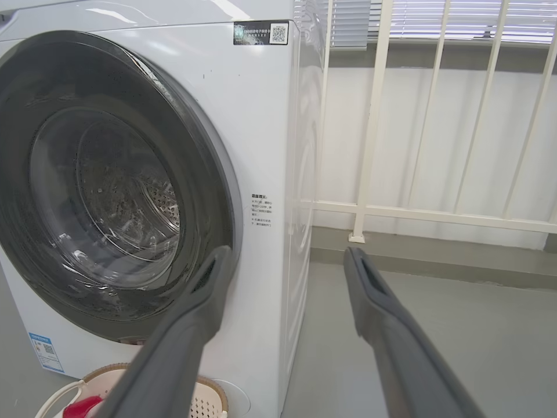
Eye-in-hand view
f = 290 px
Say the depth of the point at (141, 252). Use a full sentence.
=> From the viewpoint of this photo, the point at (141, 252) is 54.5 cm away.
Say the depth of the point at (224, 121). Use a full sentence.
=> From the viewpoint of this photo, the point at (224, 121) is 39.1 cm away.
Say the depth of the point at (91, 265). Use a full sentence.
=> From the viewpoint of this photo, the point at (91, 265) is 54.2 cm away.
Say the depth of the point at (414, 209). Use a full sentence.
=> From the viewpoint of this photo, the point at (414, 209) is 137.0 cm away.
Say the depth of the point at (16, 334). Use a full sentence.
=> From the viewpoint of this photo, the point at (16, 334) is 81.4 cm away.
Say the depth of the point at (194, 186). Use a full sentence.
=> From the viewpoint of this photo, the point at (194, 186) is 38.1 cm away.
